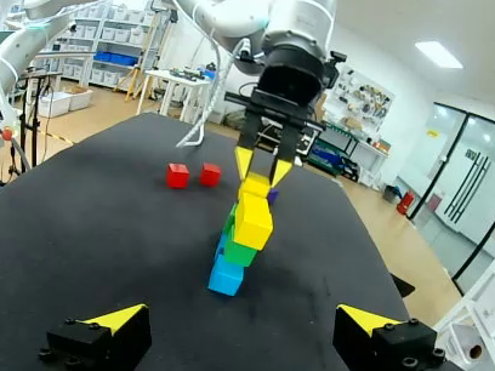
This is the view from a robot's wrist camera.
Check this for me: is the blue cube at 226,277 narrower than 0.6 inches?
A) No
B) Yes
A)
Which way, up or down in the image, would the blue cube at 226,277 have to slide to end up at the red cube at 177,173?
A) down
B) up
B)
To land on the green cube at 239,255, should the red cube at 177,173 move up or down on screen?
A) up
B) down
B)
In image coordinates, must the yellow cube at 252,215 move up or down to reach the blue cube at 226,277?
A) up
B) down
B)
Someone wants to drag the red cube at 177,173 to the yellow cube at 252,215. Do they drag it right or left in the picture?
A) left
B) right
B)
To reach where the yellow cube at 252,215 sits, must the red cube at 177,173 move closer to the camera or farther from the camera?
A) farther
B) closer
B)
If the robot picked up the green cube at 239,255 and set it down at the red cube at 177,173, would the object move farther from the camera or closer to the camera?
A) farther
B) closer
A)
